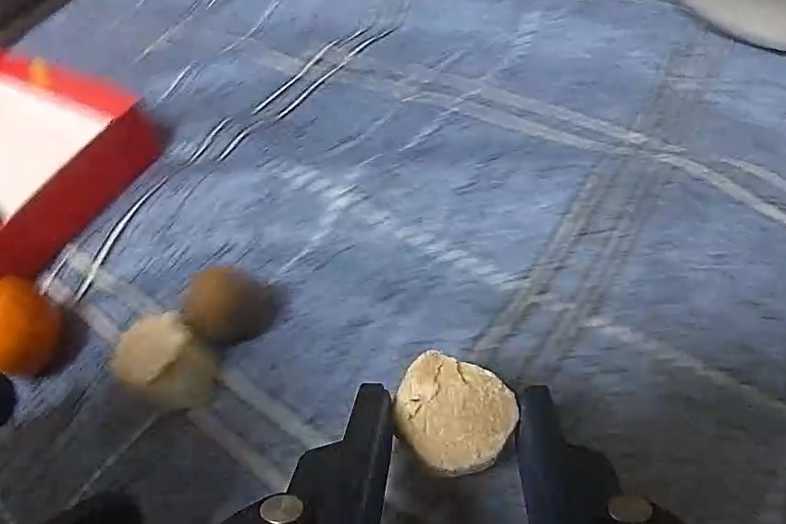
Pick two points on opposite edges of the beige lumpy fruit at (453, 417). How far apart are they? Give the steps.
Actual span ≈ 2.5 cm
Edges: (433, 473), (473, 364)
Apparent span = √((473 - 433)² + (473 - 364)²) = 116 px
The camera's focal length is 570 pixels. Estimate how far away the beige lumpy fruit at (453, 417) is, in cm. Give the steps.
Depth = focal length × actual span / apparent span = 570 × 2.5 / 116 = 12.3 cm
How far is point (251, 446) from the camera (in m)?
0.140
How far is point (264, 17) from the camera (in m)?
0.305
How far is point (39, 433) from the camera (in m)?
0.142
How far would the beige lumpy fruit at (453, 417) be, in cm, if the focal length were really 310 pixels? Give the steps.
Depth = focal length × actual span / apparent span = 310 × 2.5 / 116 = 6.7 cm
